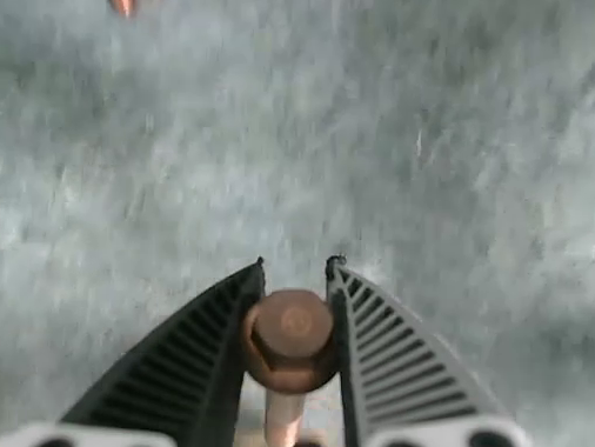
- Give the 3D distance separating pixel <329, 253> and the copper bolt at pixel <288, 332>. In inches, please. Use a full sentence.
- The estimated distance from the copper bolt at pixel <288, 332> to pixel <329, 253> is 4.7 inches.
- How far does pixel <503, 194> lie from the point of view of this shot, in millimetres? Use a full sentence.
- Pixel <503, 194> has a depth from the camera of 222 millimetres.
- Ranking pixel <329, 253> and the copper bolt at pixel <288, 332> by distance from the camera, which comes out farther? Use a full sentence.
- Out of pixel <329, 253> and the copper bolt at pixel <288, 332>, the one further from the camera is pixel <329, 253>.
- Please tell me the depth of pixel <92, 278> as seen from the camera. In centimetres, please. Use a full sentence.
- The camera is separated from pixel <92, 278> by 22.6 centimetres.
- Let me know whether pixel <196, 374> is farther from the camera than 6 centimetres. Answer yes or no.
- Yes.
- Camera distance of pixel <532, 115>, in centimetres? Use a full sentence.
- From where the picture was taken, pixel <532, 115> is about 21.5 centimetres away.
